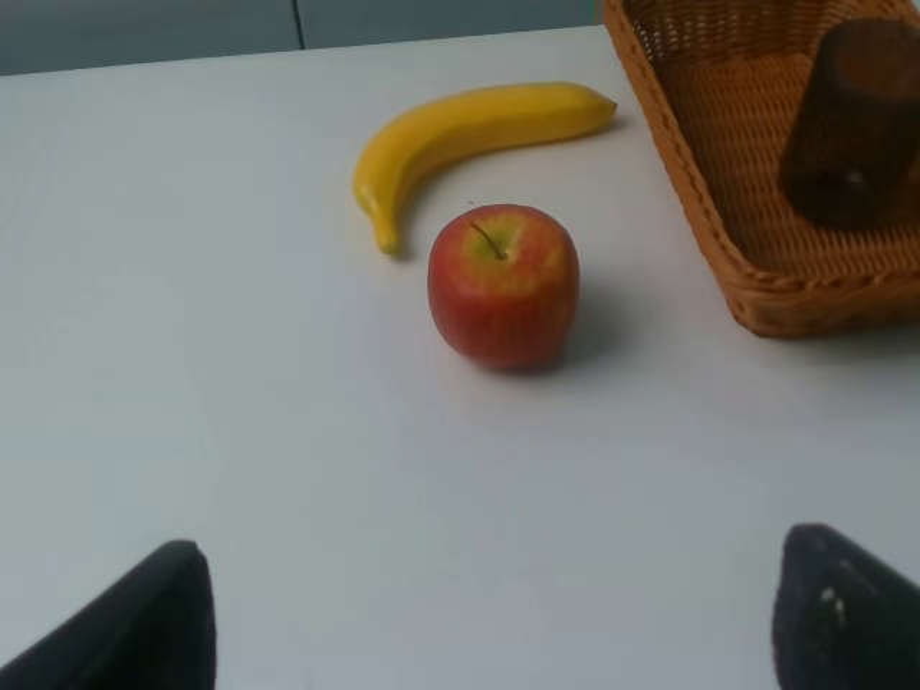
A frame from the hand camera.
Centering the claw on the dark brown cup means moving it 8 inches right and 0 inches up.
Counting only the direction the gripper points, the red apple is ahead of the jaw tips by 12 inches.
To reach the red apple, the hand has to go right.
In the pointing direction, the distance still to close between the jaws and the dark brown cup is 14 inches.
